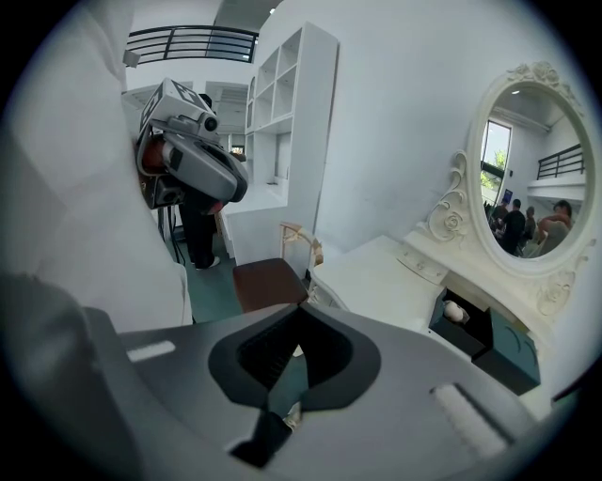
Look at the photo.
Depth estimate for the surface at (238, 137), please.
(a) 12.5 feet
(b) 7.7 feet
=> (a) 12.5 feet
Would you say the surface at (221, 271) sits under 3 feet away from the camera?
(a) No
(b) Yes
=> (a) No
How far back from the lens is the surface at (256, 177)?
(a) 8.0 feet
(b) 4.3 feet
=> (b) 4.3 feet
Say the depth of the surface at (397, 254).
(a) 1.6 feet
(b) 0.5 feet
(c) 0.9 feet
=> (a) 1.6 feet
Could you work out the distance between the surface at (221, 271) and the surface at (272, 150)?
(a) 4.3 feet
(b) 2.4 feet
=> (a) 4.3 feet
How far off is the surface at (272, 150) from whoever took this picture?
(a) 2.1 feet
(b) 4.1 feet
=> (b) 4.1 feet
